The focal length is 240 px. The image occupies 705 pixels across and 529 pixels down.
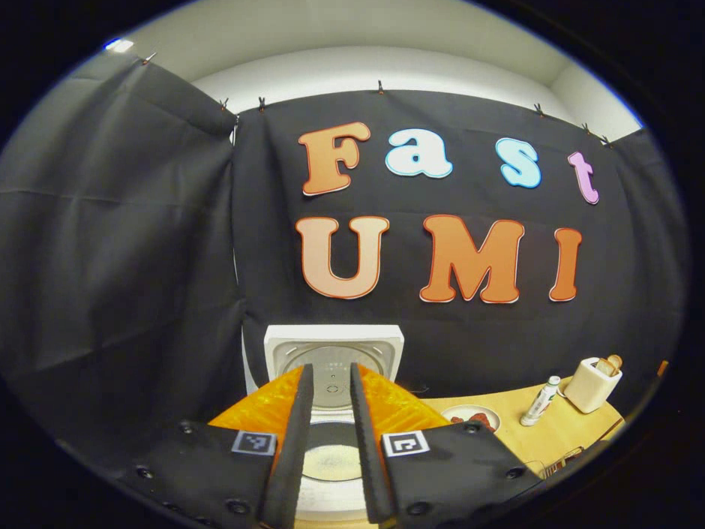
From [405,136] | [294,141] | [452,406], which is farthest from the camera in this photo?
[294,141]

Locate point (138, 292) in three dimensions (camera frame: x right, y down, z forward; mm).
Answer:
(-566, 83, 445)

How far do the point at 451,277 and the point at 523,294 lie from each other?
0.294 m

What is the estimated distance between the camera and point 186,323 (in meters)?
0.621

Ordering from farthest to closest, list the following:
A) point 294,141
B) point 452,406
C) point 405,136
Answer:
point 294,141 > point 405,136 > point 452,406

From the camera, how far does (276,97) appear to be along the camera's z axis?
32.90 inches

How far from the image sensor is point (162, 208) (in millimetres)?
530

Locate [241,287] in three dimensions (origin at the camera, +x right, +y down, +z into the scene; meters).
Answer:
(-0.449, 0.108, 0.898)

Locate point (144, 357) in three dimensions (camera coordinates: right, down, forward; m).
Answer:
(-0.571, 0.297, 0.428)

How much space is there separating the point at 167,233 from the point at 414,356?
0.933 m

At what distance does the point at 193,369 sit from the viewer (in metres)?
0.614

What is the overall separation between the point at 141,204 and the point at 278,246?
0.538m

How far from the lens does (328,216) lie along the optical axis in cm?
81.3

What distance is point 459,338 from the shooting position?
0.734 metres

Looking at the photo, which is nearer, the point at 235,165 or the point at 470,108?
the point at 470,108

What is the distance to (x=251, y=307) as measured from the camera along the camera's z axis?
2.956ft

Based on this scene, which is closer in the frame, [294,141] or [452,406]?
[452,406]

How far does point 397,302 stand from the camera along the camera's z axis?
781 mm

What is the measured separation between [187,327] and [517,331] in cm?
114.0

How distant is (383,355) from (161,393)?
68.8 cm

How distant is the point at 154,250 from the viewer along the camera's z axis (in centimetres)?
50.8

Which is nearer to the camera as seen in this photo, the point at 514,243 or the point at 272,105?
the point at 514,243

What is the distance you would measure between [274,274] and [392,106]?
0.903 meters
